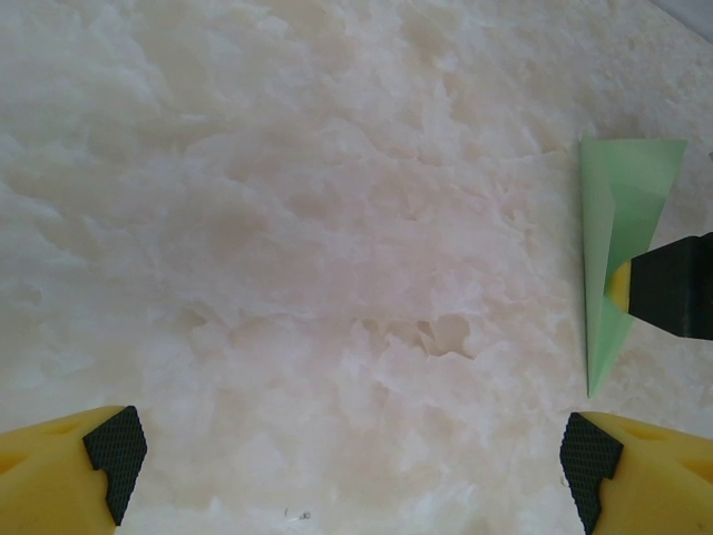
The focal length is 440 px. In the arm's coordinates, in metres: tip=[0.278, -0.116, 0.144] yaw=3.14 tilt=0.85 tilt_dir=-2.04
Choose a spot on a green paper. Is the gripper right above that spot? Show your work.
Green paper: at (627, 173)
Going straight down, the gripper lands at: (225, 411)
Error right in the picture ≈ 0.288 m
Error up in the picture ≈ 0.176 m
Picture right, in the arm's axes = (cos(yaw), sin(yaw)) = (cos(3.14), sin(3.14)) = (-1.000, 0.002)
Picture up, in the arm's axes = (-sin(yaw), cos(yaw)) = (-0.002, -1.000)
Move = error right × picture right + error up × picture up = 0.288 × (-1.000, 0.002) + 0.176 × (-0.002, -1.000) = (-0.288, -0.175) m
Target = tip + move = (0.278, -0.116) + (-0.288, -0.175) = (-0.010, -0.291) m
Distance to move = √((-0.288)² + (-0.175)²) = 0.337 m
Lined up (within 0.02 m)? 0.337 ≥ 0.02, so no
